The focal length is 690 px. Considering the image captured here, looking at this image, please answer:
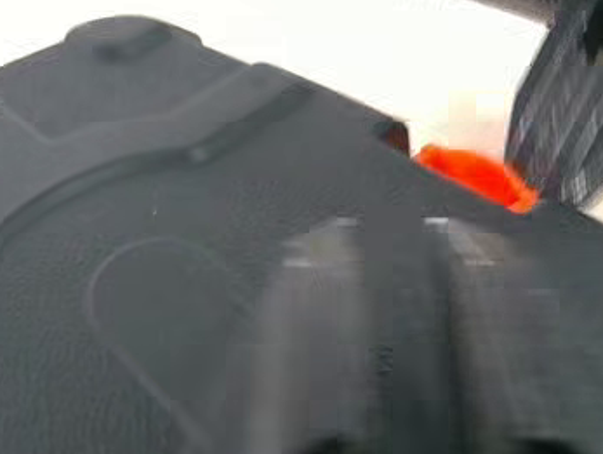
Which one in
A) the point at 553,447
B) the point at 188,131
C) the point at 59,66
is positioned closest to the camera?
the point at 553,447

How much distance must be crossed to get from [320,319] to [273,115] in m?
0.10

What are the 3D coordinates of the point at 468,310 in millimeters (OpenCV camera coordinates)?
(18, 9, 75)

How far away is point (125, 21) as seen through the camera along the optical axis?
20.4 centimetres

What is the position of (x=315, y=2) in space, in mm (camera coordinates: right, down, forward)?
(6, -106, 321)

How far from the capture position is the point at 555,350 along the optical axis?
0.07 m

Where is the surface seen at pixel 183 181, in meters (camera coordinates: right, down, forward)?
(-0.025, -0.010, 0.147)

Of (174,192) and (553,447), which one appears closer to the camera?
(553,447)

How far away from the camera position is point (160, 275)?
0.422 feet

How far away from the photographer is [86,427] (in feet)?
0.35

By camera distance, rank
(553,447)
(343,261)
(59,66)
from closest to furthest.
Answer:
(553,447)
(343,261)
(59,66)

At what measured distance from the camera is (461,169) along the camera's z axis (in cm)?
16.2

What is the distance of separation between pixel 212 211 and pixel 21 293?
0.127 feet

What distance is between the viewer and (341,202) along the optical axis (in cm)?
13.3

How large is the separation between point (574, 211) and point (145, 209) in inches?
3.35

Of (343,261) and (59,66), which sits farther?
(59,66)

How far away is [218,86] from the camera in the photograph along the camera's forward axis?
7.01 inches

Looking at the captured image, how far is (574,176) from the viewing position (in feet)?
0.52

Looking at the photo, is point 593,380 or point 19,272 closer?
point 593,380

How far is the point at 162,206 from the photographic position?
142 millimetres

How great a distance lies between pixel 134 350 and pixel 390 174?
0.196ft

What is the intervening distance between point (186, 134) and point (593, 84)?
97mm
